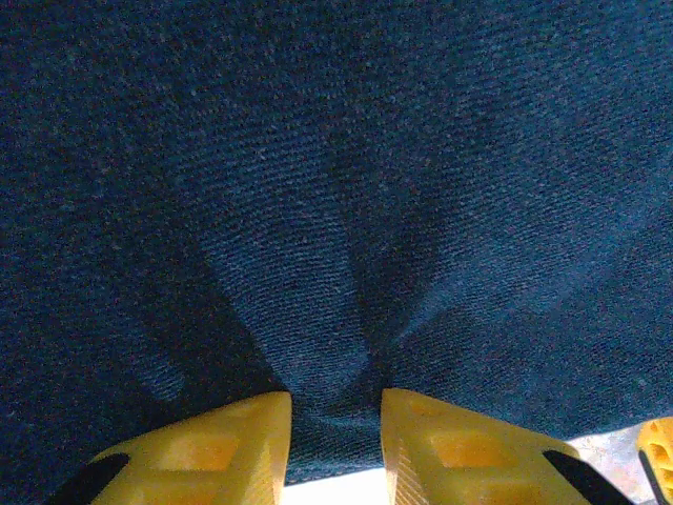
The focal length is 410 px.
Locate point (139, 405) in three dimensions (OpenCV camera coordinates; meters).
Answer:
(-0.040, 0.032, 0.086)

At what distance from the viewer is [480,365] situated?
110mm

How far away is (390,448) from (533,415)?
0.217ft

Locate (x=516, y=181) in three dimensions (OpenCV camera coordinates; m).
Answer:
(0.040, -0.016, 0.088)

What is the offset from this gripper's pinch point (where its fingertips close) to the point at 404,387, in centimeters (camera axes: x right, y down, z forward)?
(1.8, -0.1, 1.2)

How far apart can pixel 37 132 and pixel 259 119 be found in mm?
34

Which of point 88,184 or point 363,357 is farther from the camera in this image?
point 363,357

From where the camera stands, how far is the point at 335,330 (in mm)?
92

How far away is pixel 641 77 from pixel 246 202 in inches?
3.45

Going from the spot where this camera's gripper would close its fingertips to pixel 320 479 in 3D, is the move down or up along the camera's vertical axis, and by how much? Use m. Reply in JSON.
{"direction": "down", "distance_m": 0.023}

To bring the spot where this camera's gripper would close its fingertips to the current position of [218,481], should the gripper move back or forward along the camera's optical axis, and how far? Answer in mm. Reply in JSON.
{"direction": "back", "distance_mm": 36}

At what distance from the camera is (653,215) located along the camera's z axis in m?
0.11

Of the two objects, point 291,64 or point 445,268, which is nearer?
point 291,64

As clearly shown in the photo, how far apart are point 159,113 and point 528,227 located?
0.261ft

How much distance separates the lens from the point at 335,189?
0.258 feet

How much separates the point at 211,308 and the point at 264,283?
1.2 centimetres

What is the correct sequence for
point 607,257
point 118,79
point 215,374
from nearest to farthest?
point 118,79 < point 215,374 < point 607,257

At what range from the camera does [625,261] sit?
0.12 metres

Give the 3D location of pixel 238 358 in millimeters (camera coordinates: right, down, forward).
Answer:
(-20, 22, 89)

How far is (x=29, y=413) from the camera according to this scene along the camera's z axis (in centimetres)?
7.8

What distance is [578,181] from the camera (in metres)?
0.09

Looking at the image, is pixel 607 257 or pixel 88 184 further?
pixel 607 257

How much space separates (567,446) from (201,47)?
87mm

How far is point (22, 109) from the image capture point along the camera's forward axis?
0.197 feet

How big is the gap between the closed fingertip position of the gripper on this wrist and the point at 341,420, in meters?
0.009

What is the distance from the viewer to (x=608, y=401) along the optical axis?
0.13 metres

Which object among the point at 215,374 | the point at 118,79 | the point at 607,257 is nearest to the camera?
the point at 118,79
